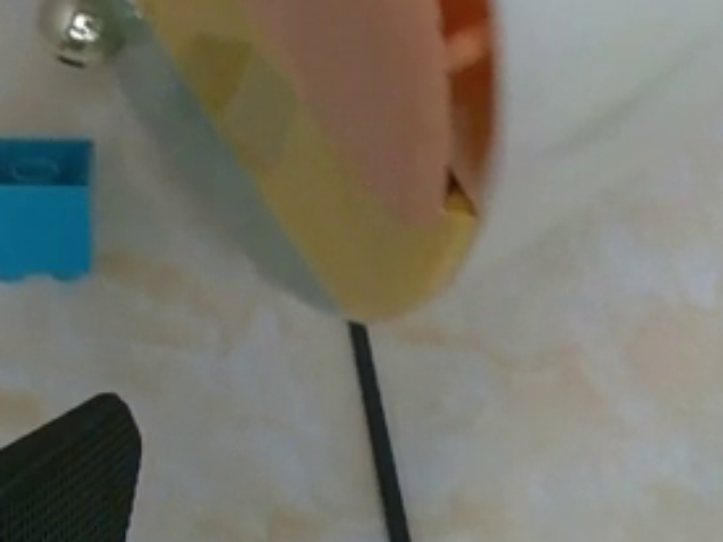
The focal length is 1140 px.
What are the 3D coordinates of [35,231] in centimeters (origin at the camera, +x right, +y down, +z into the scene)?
(-9.1, -1.1, 32.8)

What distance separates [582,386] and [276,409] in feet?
0.33

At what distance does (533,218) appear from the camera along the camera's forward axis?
0.679 feet

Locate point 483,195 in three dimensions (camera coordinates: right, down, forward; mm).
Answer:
(20, -12, 182)

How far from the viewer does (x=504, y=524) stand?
0.35m

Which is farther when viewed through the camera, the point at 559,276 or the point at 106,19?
the point at 559,276

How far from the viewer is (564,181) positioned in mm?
203

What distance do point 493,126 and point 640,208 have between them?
22.7 centimetres

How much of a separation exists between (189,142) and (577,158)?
193mm

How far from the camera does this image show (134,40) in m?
0.37

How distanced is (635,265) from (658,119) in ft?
0.58

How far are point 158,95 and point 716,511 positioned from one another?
0.740ft

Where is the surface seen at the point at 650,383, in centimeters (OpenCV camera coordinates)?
(9.7, 3.8, 37.1)

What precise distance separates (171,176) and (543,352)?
0.431 feet

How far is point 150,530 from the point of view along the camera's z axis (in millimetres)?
334

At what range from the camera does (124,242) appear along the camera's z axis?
354 mm

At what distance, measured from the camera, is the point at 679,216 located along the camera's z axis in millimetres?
388

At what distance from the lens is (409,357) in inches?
14.15

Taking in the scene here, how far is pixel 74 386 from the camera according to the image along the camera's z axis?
13.45 inches
